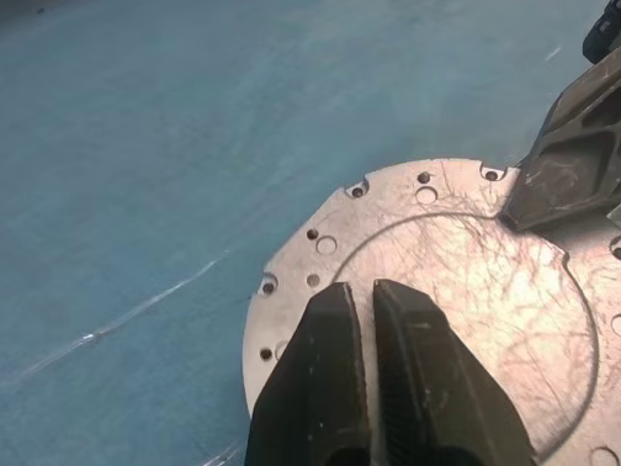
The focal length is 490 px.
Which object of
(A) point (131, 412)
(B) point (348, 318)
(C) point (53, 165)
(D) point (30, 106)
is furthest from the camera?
(D) point (30, 106)

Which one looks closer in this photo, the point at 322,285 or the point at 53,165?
the point at 322,285

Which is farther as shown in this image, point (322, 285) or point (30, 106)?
point (30, 106)

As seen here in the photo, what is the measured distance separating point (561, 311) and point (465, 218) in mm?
30

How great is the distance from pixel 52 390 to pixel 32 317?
0.03 meters

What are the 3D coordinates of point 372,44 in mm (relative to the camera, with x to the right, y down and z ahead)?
(38, -112, 294)

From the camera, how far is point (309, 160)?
0.22m

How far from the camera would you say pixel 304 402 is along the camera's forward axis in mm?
64

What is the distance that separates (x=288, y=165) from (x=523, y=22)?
0.20 metres

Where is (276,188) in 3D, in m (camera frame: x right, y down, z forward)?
(-0.014, -0.019, 0.208)

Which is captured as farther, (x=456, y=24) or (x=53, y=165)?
(x=456, y=24)

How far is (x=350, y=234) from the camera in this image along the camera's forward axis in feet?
0.39

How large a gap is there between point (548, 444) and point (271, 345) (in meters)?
0.06

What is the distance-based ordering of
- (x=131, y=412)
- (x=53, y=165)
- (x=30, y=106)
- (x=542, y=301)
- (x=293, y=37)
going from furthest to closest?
(x=293, y=37), (x=30, y=106), (x=53, y=165), (x=131, y=412), (x=542, y=301)

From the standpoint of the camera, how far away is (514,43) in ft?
0.96

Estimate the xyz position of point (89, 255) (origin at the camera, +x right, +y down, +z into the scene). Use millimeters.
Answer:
(-84, 9, 183)

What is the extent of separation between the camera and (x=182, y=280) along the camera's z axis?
175mm

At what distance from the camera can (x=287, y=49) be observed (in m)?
0.29

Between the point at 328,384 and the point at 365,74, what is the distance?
232 millimetres

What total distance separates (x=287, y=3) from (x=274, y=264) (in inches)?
10.85

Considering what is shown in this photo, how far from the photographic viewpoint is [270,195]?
20.4 cm

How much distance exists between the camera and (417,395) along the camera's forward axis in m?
0.06

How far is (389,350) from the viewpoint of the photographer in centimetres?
8.1
